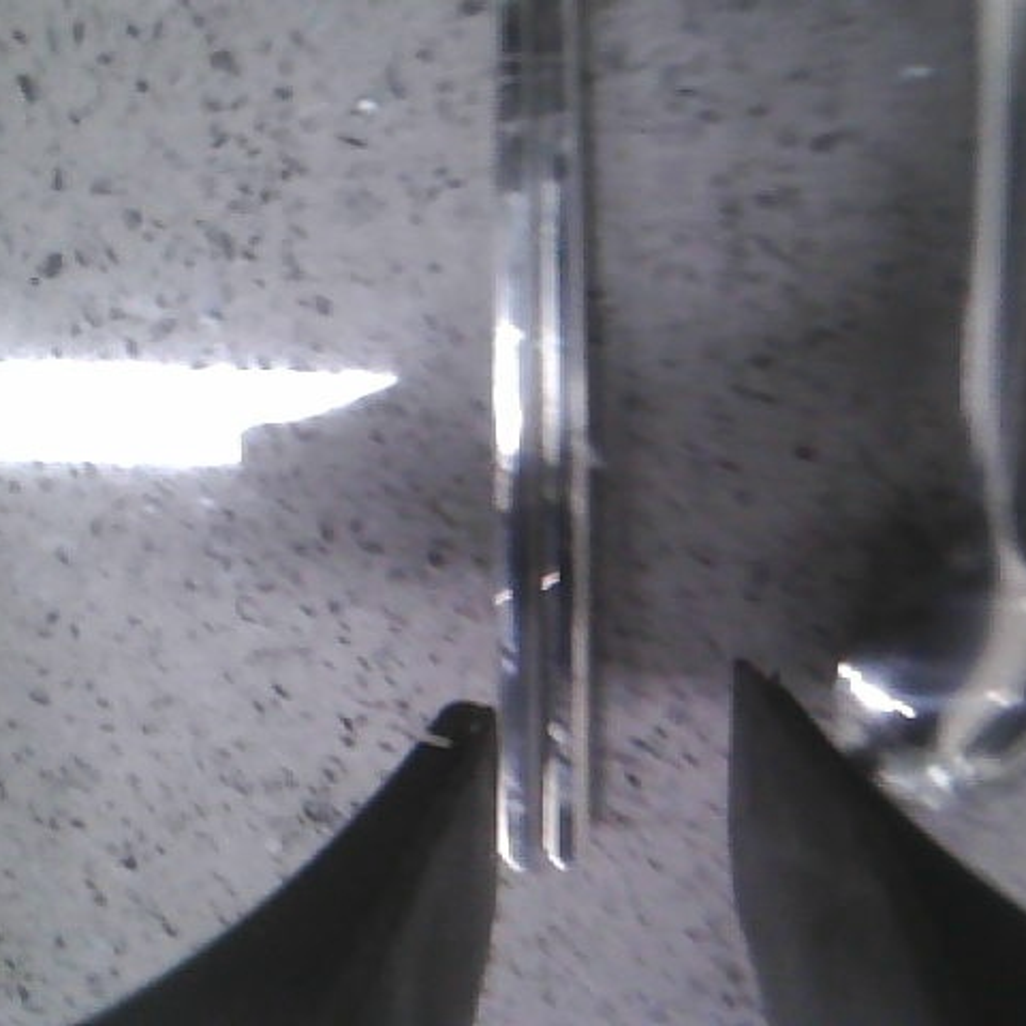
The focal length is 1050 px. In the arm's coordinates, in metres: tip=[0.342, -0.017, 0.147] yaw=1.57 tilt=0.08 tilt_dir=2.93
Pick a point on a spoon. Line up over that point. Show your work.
Spoon: pixel (945, 704)
Spot straight below the gripper: (618, 626)
Gap right in the picture ≈ 0.049 m
Gap up in the picture ≈ -0.015 m
Picture right, in the arm's axes = (cos(yaw), sin(yaw)) = (cos(1.57), sin(1.57)) = (0.001, 1.000)
Picture up, in the arm's axes = (-sin(yaw), cos(yaw)) = (-1.000, 0.001)
Move = gap right * picture right + gap up * picture up = 0.049 * (0.001, 1.000) + (-0.015) * (-1.000, 0.001) = (0.015, 0.049) m
Target = tip + move = (0.342, -0.017) + (0.015, 0.049) = (0.357, 0.032) m
Length of the move = sqrt(0.015^2 + 0.049^2) = 0.051 m
Lined up to begin with (within 0.02 m)? 0.051 >= 0.02, so no
